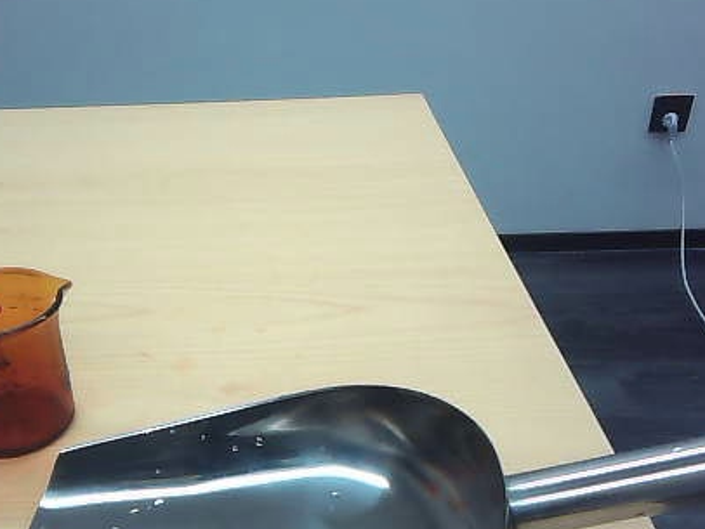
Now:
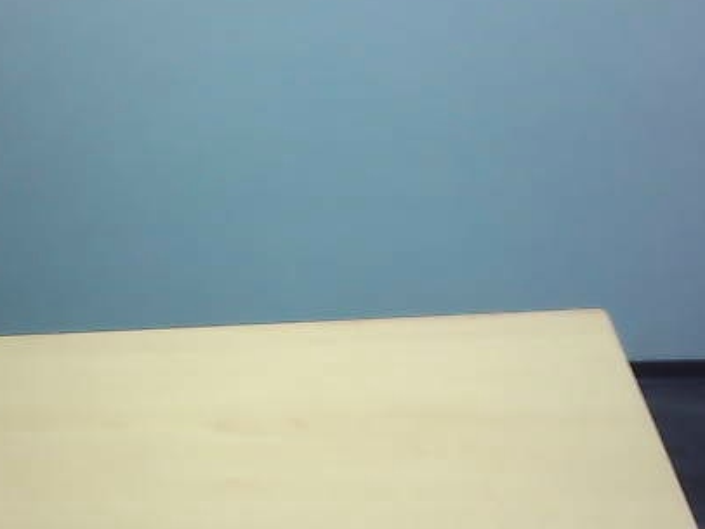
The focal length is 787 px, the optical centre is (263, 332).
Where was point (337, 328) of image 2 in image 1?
[140, 108]
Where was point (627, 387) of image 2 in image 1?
[441, 147]
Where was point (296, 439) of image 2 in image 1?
[83, 193]
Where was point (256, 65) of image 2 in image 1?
out of view
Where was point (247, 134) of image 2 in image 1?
out of view
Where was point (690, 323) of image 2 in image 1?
[498, 196]
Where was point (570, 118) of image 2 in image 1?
out of view
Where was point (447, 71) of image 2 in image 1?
out of view
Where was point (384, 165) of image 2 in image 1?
[207, 12]
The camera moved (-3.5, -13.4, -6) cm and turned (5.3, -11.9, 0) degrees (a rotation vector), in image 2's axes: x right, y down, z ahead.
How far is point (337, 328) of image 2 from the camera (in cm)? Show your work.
Same point in image 1: (140, 108)
Lens distortion: small
Without the rotation = (140, 108) rotated by (-5.3, 11.9, 0) degrees = (305, 187)
Shift in y = 187 - 328 = -141 px
Pixels from centre = 187 - 332 = -145 px
Depth = (focal length * move down - pixels from centre * move ahead) / shift = (787 * (-13.4) - (-145) * (-6)) / (-141) = (-10545.8 - 870) / (-141) = -11415.8 / (-141) = 81.0 cm
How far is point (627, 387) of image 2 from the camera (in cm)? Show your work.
Same point in image 1: (441, 147)
Lens distortion: small
Without the rotation = (441, 147) rotated by (-5.3, 11.9, 0) degrees = (619, 212)
Shift in y = 212 - 387 = -175 px
Pixels from centre = 212 - 332 = -120 px
Depth = (focal length * move down - pixels from centre * move ahead) / shift = (787 * (-13.4) - (-120) * (-6)) / (-175) = (-10545.8 - 720) / (-175) = -11265.8 / (-175) = 64.4 cm
